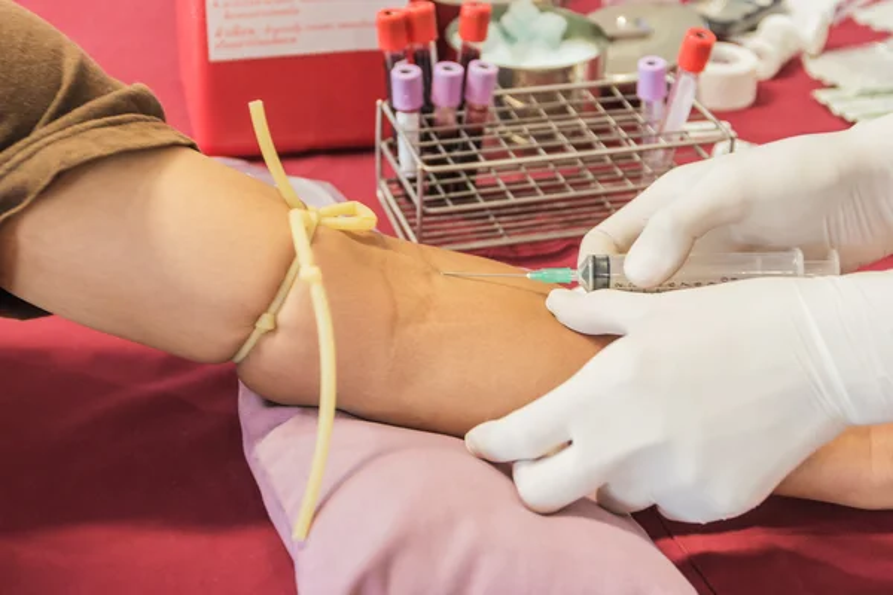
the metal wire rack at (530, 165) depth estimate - 68 cm
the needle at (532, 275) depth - 51 cm
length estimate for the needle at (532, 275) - 5 cm
